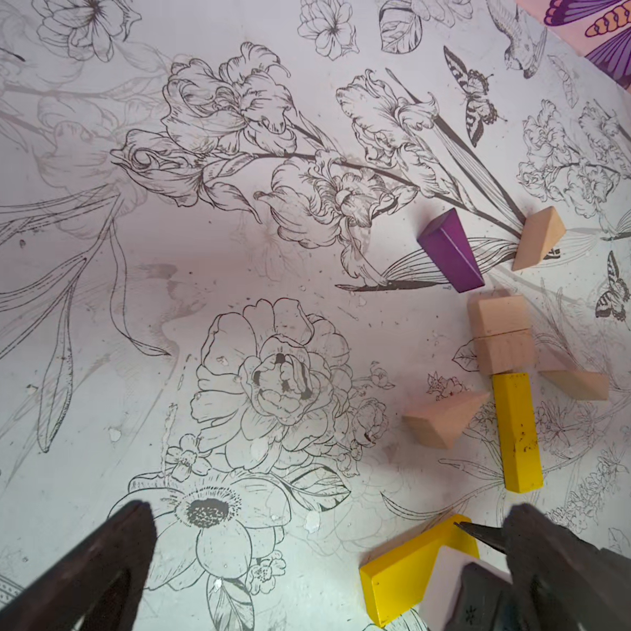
**Q: in the gripper's own frame, how should the end effector translate to align with the small tan block at pixel (545, 228)? Round it.**
right 20 cm, up 0 cm

**Please find the distance between the tan rectangular block at pixel (505, 352) and the gripper's fingertips. Round it.**
approximately 27 cm

**How far should I advance the hand so its fingertips are level with the small tan block at pixel (545, 228)? Round it.**
approximately 28 cm

